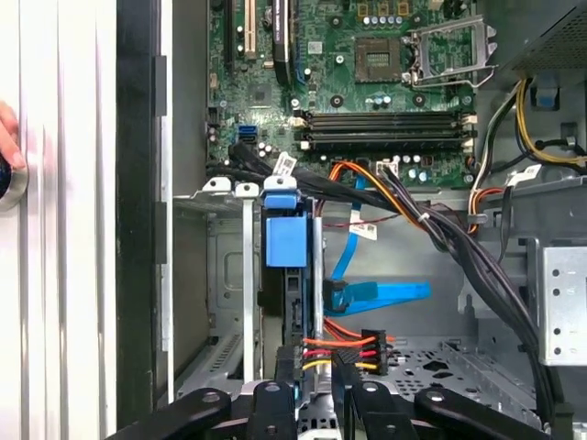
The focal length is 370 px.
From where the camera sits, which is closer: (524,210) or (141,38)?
(141,38)

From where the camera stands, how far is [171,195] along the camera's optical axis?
18.8 centimetres

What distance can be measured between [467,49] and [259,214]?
0.27 meters

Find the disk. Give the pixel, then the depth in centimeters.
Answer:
[285, 239], 19.4 centimeters

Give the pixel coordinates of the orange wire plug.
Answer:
(370, 348)

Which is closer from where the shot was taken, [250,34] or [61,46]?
[250,34]

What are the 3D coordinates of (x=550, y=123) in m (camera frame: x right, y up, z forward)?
(0.243, 0.094, 0.337)

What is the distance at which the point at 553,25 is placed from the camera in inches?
9.33

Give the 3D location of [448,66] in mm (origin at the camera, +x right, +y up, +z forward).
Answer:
(144, 144, 330)

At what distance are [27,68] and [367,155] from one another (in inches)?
13.83

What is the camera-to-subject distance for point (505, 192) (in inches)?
10.39

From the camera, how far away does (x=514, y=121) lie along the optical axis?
13.22 inches

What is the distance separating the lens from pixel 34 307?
363 millimetres

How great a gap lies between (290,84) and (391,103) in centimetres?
9.4

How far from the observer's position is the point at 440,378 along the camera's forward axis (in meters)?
0.27

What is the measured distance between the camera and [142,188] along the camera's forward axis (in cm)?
18.0

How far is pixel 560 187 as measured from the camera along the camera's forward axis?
213mm

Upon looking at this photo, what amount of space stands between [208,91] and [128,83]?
16.6 cm
